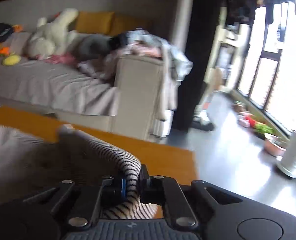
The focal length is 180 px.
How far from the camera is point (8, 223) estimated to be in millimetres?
43

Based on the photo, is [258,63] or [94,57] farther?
[258,63]

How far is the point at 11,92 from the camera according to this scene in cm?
108.3

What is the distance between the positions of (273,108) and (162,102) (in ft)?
7.32

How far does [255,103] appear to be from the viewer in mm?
2777

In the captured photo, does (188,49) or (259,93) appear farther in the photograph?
(259,93)

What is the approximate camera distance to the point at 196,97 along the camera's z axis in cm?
153.3

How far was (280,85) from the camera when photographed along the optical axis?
2.21 meters

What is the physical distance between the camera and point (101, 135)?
400 millimetres

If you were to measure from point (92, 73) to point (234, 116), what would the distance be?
1.96 metres

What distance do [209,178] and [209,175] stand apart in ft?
0.10

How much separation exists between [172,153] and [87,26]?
1.63 meters

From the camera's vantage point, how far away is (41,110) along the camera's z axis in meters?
1.11

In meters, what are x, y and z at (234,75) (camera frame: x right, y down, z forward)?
(1.933, -0.985, 3.654)

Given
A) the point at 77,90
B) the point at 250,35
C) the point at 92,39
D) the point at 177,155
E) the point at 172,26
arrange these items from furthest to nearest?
the point at 250,35 > the point at 92,39 > the point at 172,26 > the point at 77,90 > the point at 177,155

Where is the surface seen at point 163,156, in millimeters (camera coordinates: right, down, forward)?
(32, 77, 375)

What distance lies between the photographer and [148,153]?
1.234ft

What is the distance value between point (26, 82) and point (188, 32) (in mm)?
1263

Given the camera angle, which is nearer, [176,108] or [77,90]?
[77,90]

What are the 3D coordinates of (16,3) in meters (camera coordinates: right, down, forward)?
(-1.623, -1.531, 1.497)

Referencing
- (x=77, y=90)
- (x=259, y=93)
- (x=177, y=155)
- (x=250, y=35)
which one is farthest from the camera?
(x=250, y=35)

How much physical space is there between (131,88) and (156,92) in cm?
14.3

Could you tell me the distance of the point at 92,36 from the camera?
4.613 ft
